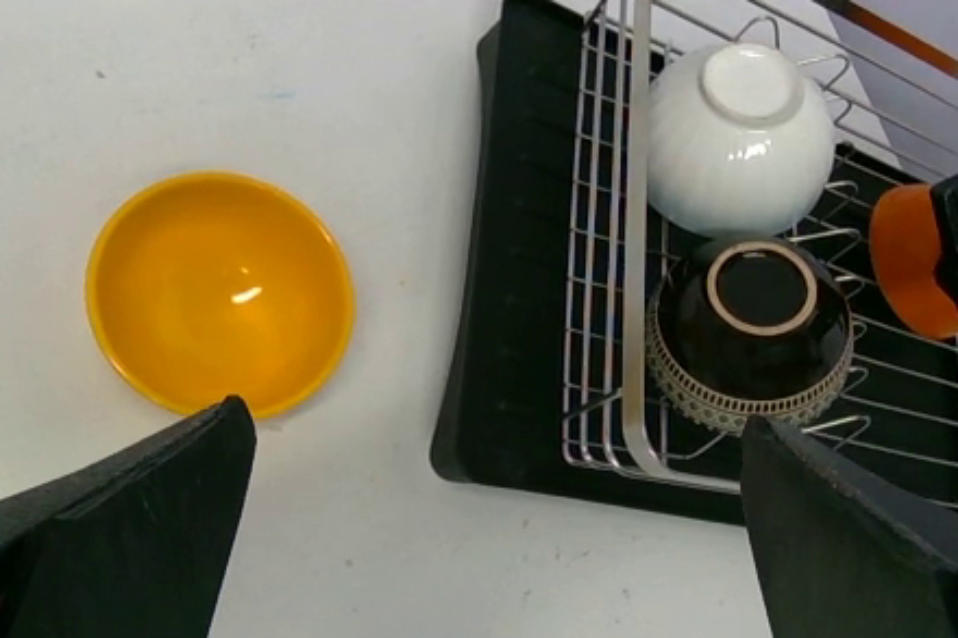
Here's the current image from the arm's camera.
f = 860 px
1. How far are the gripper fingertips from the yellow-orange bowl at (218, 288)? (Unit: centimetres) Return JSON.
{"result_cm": 28.9}
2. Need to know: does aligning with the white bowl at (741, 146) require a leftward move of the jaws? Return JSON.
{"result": false}
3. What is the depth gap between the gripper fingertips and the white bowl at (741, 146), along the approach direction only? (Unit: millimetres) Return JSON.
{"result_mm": 275}
